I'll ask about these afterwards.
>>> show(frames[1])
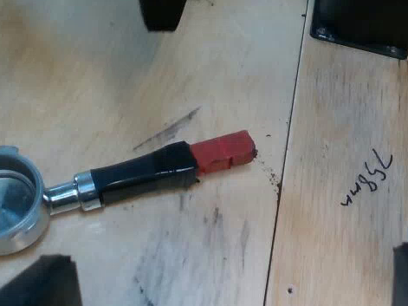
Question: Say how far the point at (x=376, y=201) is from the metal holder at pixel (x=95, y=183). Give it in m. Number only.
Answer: 0.210

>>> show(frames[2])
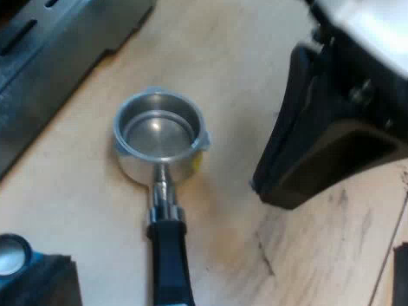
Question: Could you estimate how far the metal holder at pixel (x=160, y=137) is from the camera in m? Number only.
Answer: 0.361

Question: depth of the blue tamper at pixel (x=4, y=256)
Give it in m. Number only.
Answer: 0.256

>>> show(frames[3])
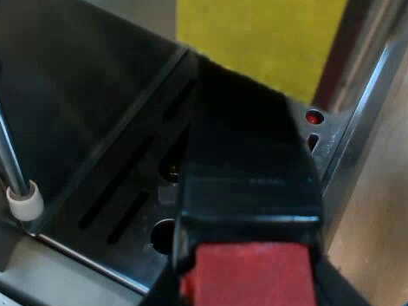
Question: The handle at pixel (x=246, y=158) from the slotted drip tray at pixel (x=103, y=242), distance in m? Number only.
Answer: 0.165

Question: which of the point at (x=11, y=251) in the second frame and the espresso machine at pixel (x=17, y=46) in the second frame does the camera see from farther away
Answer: espresso machine at pixel (x=17, y=46) in the second frame

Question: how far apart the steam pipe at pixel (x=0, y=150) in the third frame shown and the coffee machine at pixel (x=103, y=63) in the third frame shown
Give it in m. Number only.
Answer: 0.071

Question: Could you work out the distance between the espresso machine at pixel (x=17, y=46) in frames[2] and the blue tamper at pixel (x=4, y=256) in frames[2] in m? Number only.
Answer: 0.139

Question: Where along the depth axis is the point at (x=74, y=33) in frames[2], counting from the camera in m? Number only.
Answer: 0.351

